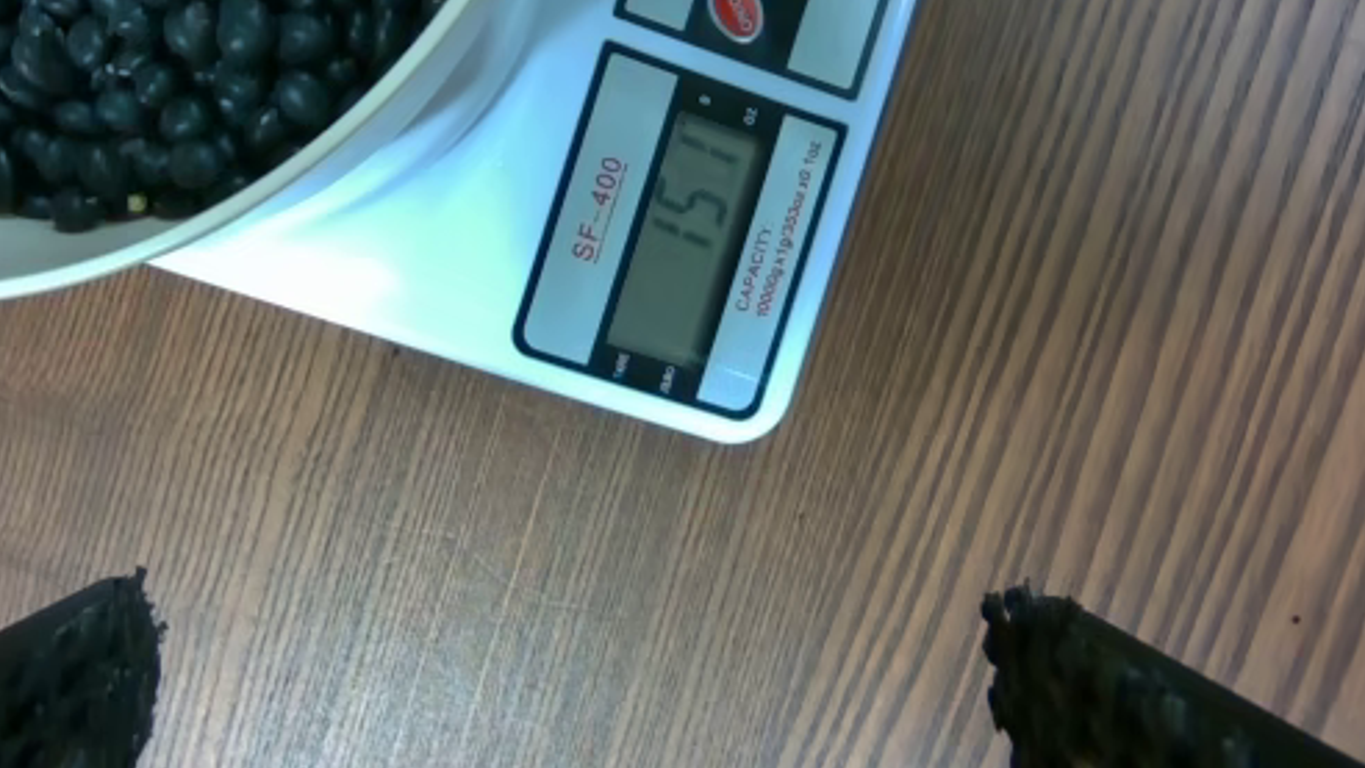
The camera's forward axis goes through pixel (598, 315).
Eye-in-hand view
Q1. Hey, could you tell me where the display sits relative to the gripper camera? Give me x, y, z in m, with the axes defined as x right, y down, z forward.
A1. 0.022, -0.025, 0.191

